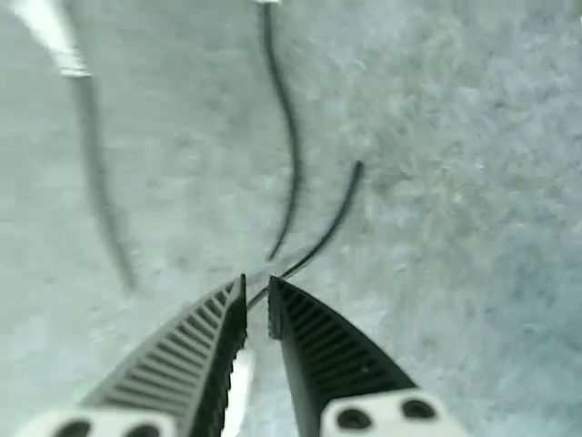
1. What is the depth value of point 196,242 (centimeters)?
Maybe 24.2 cm.
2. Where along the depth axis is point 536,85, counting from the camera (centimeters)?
18.4 cm from the camera.
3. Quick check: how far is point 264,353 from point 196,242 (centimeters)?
Roughly 8.0 cm.
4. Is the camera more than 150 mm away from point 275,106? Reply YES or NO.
YES
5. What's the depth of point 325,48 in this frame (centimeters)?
It's about 19.8 cm away.
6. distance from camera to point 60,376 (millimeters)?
Roughly 293 mm.
